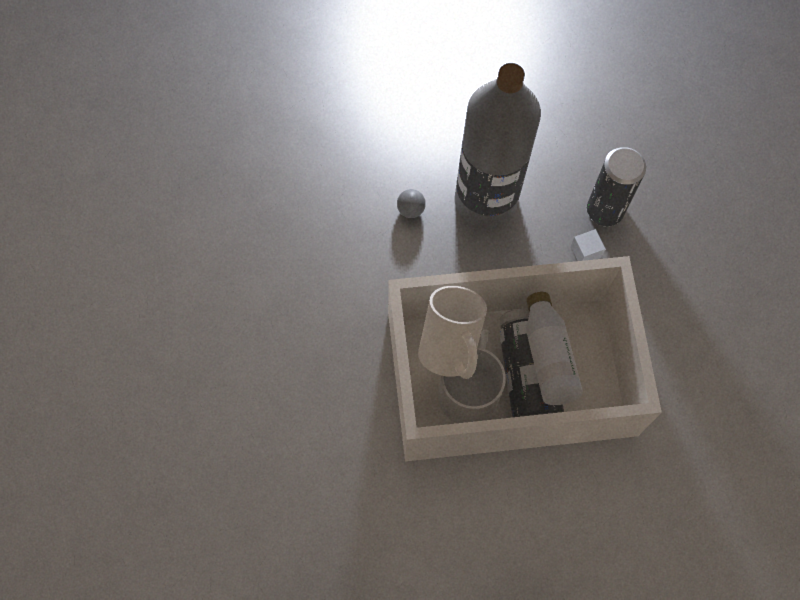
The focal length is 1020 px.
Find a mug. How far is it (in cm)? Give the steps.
Position in the image: (450, 337)
Edge pixels: (444, 375), (460, 287)
Span in the image = √((460 - 444)² + (375 - 287)²) = 89 px
True span ≈ 10.6 cm
Depth = focal length × true span / span in the image = 1020 × 10.6 / 89 = 121.5 cm
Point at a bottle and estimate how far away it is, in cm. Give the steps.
Position in the image: (496, 148)
Edge pixels: (463, 136), (530, 153)
Span in the image = √((530 - 463)² + (153 - 136)²) = 69 px
True span ≈ 8.3 cm
Depth = focal length × true span / span in the image = 1020 × 8.3 / 69 = 122.7 cm
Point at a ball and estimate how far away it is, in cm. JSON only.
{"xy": [411, 203], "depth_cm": 138.1}
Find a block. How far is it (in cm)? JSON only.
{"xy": [588, 246], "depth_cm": 136.9}
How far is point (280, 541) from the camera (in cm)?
125.7
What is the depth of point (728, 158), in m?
1.455
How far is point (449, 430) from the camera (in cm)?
118.6
